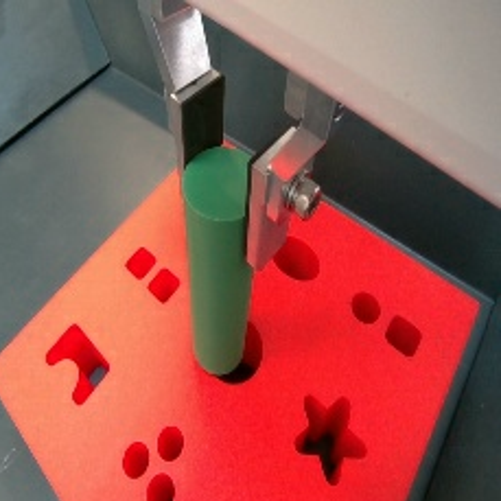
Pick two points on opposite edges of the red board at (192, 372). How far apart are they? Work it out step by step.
True size ≈ 24.7 cm
Edge pixels: (38, 314), (420, 460)
Apparent size = √((420 − 38)² + (460 − 314)²) = 409 px
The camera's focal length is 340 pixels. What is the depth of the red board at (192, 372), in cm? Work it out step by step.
Depth = focal length × true size ÷ apparent size = 340 × 24.7 ÷ 409 = 20.5 cm
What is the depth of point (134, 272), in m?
0.264
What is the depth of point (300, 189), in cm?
11.0
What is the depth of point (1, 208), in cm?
36.8
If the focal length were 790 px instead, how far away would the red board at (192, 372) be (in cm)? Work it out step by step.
Depth = focal length × true size ÷ apparent size = 790 × 24.7 ÷ 409 = 47.7 cm
